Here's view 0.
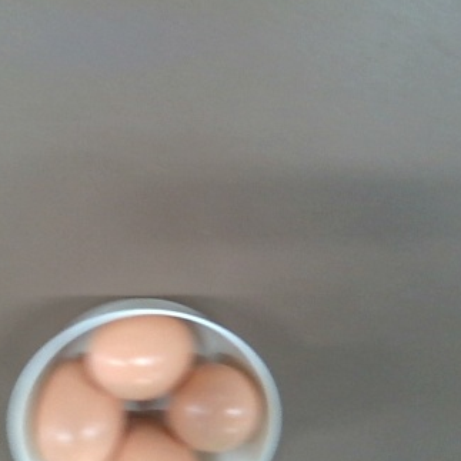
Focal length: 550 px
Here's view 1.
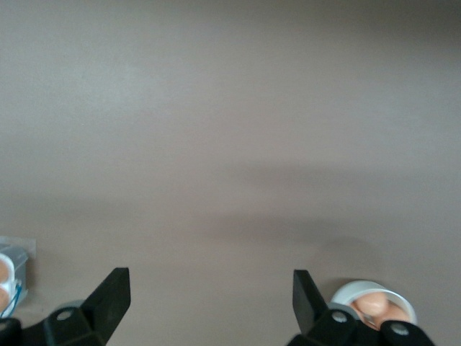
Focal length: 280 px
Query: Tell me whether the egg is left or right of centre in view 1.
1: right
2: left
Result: 1
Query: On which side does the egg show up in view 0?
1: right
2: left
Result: 2
